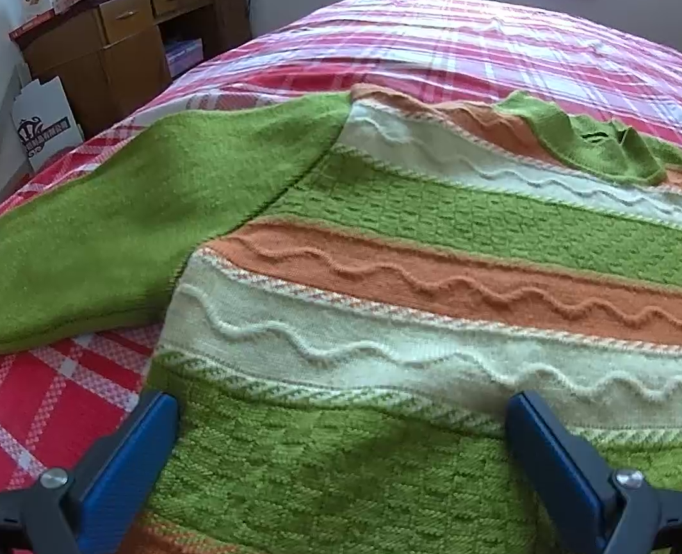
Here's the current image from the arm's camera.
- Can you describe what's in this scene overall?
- A striped knit garment in green, orange and pale cream is spread out on a bed with a red and white plaid cover. Two gripper fingers with blue inner faces reach in from the bottom of the view. Brown wooden furniture and a white item with dark printing are in the background at the upper left.
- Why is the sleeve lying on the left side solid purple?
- It isn't purple; it's green.
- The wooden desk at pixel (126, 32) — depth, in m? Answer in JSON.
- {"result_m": 1.11}
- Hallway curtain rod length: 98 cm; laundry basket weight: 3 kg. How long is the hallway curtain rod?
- 98 cm.
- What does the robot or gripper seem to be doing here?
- Probably folding or handling clothing.
